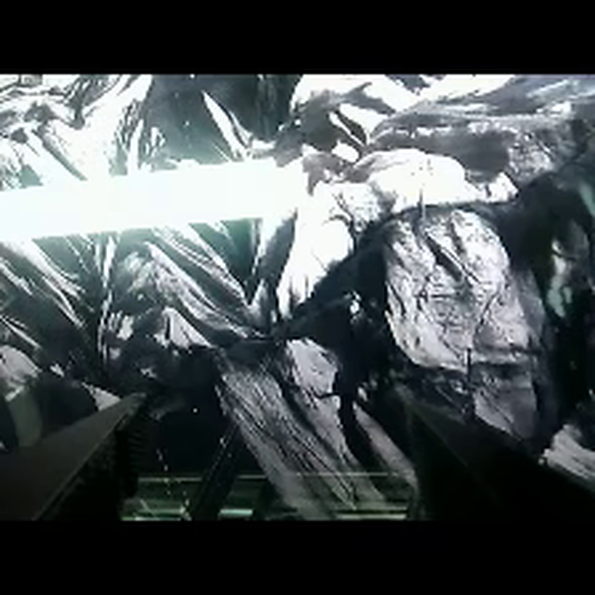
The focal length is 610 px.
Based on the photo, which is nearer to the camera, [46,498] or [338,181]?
[46,498]

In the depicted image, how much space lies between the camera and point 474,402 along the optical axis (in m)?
0.305

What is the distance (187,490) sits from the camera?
0.365 m

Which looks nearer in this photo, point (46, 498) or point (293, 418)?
point (46, 498)

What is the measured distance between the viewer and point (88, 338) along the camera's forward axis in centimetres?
33.2

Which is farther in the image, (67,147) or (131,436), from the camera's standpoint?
(67,147)

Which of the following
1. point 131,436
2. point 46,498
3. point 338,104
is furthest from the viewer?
point 338,104

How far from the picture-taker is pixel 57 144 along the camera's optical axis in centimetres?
29.3

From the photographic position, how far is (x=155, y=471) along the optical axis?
36.3cm

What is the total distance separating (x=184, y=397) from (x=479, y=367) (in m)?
0.154

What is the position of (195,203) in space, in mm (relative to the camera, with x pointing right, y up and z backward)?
(-30, 61, -290)

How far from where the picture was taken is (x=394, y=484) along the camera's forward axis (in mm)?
336

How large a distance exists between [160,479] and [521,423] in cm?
20.4

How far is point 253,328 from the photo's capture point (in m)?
0.309

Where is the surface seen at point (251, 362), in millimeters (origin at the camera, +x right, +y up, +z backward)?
(-4, -17, -317)

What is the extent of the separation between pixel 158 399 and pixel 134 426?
16.0cm

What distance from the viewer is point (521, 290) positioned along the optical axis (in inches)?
10.89

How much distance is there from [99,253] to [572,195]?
0.219 metres

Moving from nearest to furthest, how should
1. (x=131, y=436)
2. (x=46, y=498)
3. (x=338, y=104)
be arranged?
1. (x=46, y=498)
2. (x=131, y=436)
3. (x=338, y=104)

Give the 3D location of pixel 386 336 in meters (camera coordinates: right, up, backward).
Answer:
(0.063, -0.003, -0.299)

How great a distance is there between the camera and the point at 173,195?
29.1 centimetres

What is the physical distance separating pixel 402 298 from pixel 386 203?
0.152 feet

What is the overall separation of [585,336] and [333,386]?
0.119m
